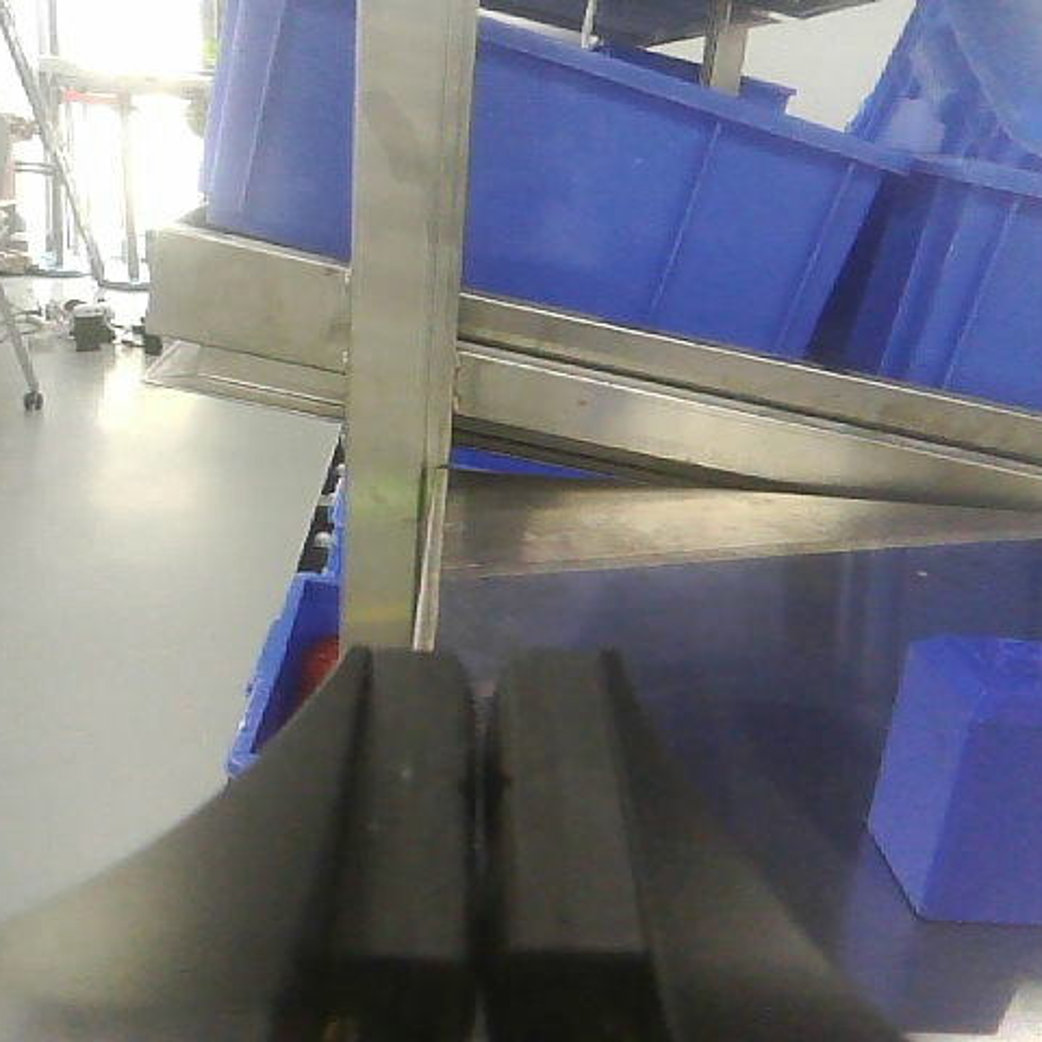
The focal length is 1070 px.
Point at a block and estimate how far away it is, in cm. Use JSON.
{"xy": [995, 778], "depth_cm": 30.4}
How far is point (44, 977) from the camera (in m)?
0.060
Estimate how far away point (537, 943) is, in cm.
7.3
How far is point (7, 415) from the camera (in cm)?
276.4
